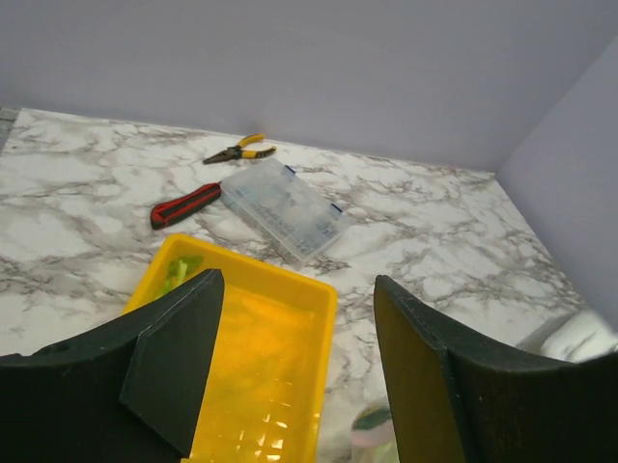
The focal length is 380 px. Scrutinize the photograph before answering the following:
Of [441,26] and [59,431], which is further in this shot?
[441,26]

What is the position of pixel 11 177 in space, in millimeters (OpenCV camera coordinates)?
(-448, -88, 558)

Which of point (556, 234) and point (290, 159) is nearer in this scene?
point (290, 159)

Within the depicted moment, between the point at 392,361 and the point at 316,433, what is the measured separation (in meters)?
0.341

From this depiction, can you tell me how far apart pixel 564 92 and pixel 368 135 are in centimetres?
49.5

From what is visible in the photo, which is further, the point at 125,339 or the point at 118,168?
the point at 118,168

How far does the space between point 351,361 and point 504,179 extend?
2.599 feet

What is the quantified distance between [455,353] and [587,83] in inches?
42.15

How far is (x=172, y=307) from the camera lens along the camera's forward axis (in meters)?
0.103

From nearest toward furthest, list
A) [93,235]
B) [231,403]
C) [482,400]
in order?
[482,400] < [231,403] < [93,235]

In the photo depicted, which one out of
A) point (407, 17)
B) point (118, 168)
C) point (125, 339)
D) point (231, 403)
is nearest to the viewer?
point (125, 339)

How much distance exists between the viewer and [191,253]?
51.8 centimetres

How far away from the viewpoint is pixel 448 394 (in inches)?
2.65

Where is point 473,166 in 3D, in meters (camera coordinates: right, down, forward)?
(0.451, -0.194, 1.048)

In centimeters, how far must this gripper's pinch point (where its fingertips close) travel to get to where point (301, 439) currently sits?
33.4

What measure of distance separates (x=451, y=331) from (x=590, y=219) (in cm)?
97.3

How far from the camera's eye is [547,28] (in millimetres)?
762

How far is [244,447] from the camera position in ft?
1.400

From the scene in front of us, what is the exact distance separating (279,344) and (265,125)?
18.94 inches

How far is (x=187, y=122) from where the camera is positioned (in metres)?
0.761

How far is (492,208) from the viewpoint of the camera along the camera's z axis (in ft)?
3.116

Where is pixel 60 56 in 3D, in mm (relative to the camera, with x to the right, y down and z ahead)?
(-415, -297, 617)

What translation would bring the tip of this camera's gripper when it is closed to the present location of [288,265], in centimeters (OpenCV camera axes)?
(-3.2, 3.0, 47.0)

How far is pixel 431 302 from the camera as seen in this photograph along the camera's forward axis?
2.197 feet

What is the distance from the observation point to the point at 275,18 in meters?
0.642

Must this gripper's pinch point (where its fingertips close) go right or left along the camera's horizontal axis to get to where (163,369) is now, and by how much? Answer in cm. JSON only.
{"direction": "left", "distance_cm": 3.0}

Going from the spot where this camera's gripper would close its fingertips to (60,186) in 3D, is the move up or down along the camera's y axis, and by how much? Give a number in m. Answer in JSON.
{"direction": "up", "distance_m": 0.095}
